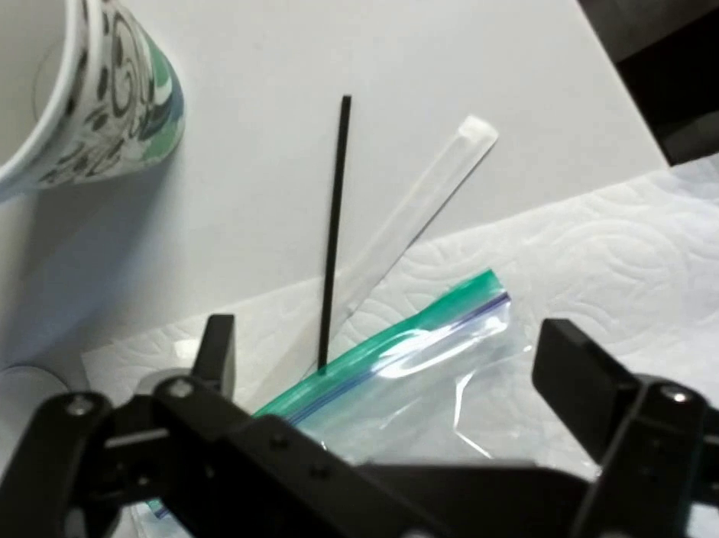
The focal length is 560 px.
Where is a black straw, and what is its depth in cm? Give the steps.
Location: (335, 229)
Edges: (320, 372), (346, 94)
Size in the image = √((346 − 320)² + (372 − 94)²) = 279 px
Physical size ≈ 12.0 cm
Distance = focal length × physical size / size in the image = 560 × 12.0 / 279 = 24.1 cm
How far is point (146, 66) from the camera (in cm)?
18.1
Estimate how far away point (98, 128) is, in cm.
15.4
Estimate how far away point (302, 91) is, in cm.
23.7
